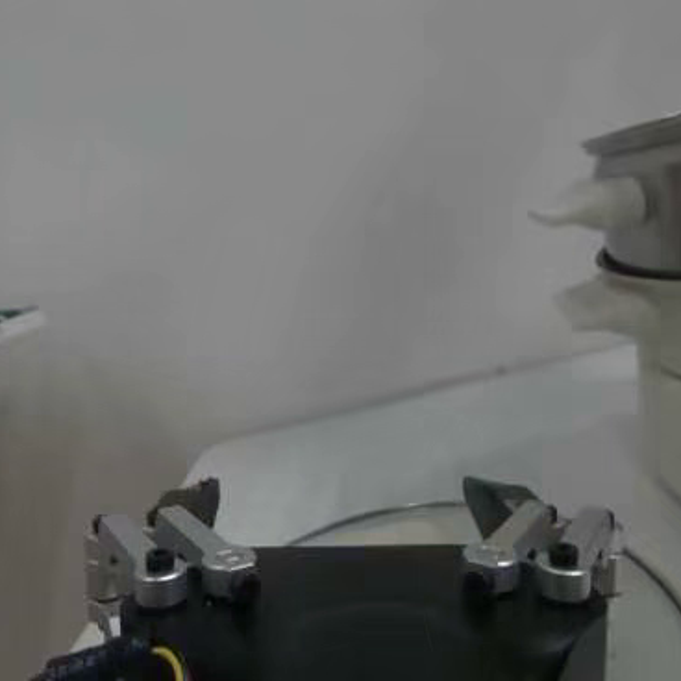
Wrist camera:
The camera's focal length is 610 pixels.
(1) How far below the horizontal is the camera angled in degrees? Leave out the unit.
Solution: 13
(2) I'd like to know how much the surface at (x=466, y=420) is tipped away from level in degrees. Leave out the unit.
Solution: 0
